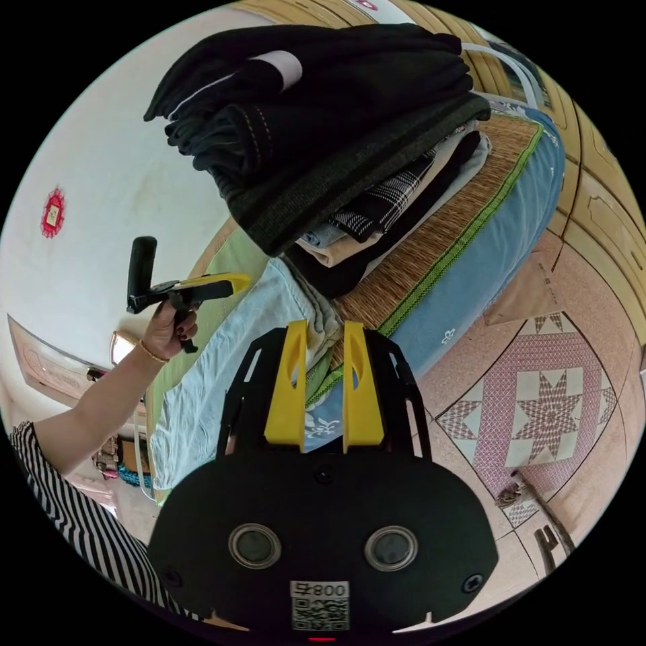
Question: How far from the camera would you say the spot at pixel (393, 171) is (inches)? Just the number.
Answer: 5.2

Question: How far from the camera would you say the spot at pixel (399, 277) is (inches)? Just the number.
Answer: 8.5

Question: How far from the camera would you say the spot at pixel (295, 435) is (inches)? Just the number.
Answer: 2.4

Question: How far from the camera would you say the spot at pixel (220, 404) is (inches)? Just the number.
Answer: 12.3

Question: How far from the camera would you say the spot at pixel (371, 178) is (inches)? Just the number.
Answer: 4.9

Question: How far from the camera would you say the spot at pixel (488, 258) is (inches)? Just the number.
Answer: 7.2

